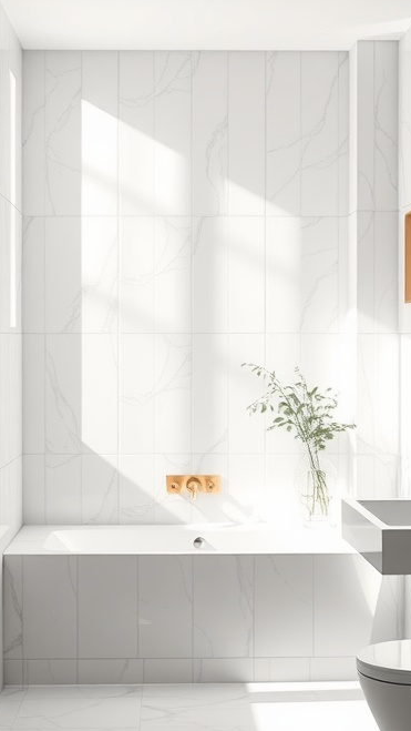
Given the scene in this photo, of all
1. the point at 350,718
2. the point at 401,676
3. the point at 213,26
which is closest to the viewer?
the point at 401,676

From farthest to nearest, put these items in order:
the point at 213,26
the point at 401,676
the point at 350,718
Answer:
1. the point at 213,26
2. the point at 350,718
3. the point at 401,676

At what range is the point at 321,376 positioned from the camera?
212 inches

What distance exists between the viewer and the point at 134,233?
5.38m

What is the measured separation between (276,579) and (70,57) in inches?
103

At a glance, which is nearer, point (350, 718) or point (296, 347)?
point (350, 718)

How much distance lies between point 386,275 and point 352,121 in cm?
75

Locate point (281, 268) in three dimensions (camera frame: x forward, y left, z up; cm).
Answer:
(540, -37, 46)

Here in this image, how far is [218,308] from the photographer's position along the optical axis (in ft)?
17.7

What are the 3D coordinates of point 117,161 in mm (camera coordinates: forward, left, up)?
(5375, 414, 965)

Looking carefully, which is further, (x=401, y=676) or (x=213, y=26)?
(x=213, y=26)

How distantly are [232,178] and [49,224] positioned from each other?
90 centimetres

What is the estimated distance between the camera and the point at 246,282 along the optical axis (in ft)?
17.7

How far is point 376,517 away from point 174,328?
2.23m

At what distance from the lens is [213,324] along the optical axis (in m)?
5.38

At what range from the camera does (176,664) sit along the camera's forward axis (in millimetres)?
4609

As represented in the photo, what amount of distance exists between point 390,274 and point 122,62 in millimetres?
1614

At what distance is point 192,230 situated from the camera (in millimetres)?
5387

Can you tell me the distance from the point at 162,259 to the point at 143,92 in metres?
0.78

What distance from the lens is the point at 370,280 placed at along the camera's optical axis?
5128mm

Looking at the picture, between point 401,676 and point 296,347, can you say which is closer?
point 401,676

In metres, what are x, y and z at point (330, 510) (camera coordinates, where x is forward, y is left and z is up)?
(5.30, -0.59, -0.69)

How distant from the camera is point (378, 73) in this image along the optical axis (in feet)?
16.9
